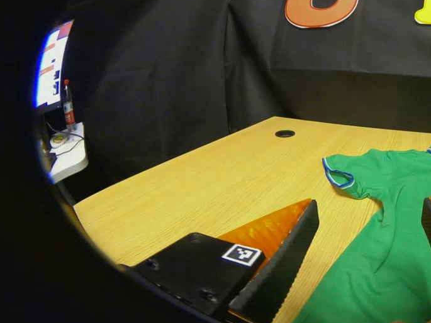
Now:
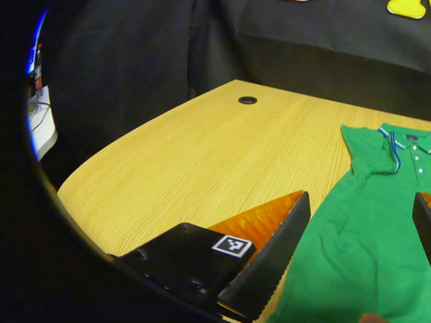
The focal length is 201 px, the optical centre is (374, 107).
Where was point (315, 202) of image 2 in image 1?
[349, 238]
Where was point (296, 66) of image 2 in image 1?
[333, 93]
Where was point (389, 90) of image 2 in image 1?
out of view
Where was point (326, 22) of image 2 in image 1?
[356, 44]
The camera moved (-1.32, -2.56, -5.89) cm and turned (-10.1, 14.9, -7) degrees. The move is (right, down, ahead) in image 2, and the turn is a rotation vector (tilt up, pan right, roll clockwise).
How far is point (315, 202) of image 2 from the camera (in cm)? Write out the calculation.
Same point in image 1: (349, 238)
Lens distortion: too large to triangulate
Estimated depth ≈ 26.2 cm
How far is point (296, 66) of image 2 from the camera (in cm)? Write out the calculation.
Same point in image 1: (333, 93)
Lens distortion: too large to triangulate
Estimated depth ≈ 58.6 cm
